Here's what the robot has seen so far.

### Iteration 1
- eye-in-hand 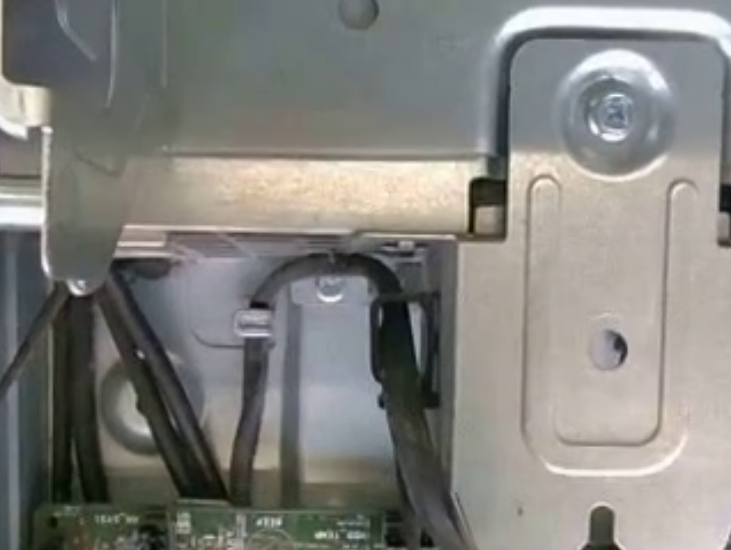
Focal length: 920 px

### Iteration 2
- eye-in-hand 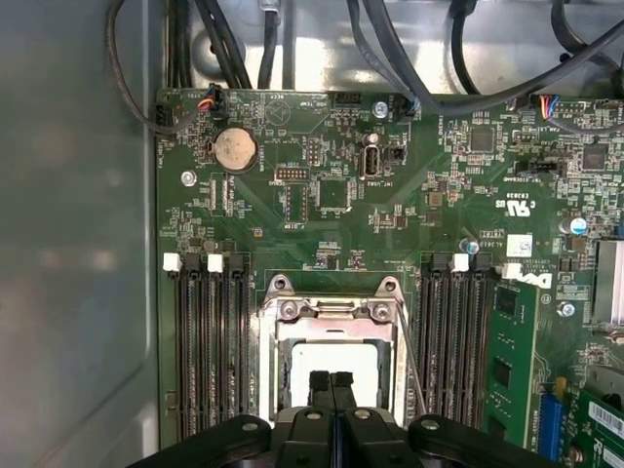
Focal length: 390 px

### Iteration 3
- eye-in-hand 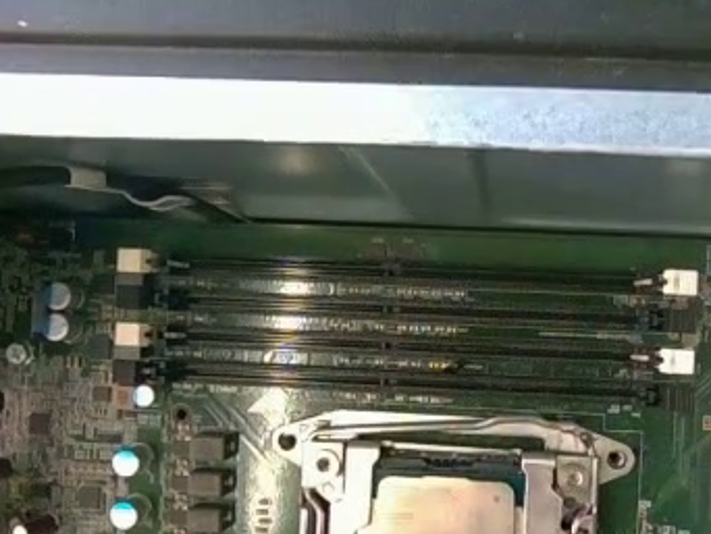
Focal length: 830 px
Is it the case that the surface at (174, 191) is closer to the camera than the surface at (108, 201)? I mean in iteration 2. No.
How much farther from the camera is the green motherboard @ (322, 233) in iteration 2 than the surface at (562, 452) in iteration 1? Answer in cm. 5 cm.
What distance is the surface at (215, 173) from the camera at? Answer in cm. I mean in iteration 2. 19 cm.
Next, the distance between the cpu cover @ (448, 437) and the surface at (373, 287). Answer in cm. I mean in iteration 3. 5 cm.
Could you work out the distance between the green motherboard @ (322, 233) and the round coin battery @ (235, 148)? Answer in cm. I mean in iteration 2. 6 cm.
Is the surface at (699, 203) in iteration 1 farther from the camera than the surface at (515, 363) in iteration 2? No.
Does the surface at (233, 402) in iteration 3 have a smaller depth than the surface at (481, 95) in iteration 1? No.
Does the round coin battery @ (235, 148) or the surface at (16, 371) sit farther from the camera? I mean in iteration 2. The round coin battery @ (235, 148).
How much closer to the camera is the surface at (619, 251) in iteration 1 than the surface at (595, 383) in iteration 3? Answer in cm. 8 cm.
